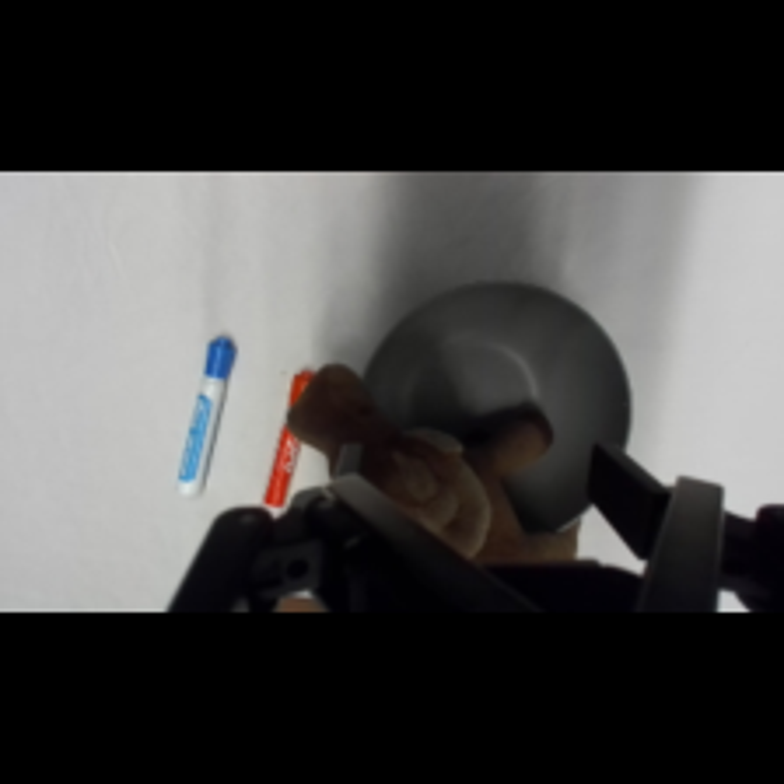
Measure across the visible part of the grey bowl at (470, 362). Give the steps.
Physical size ~ 11.6 cm
Opposite edges: (477, 435), (578, 310)
Size in the image = sqrt((578 - 477)**2 + (435 - 310)**2) = 161 px
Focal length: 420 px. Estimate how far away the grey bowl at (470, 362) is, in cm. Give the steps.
Depth = focal length * physical size / size in the image = 420 * 11.6 / 161 = 30.3 cm
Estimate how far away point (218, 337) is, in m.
0.32
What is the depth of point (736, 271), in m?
0.32
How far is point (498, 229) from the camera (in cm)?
30.9
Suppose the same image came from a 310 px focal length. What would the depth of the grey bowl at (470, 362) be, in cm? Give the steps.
Depth = focal length * physical size / size in the image = 310 * 11.6 / 161 = 22.3 cm
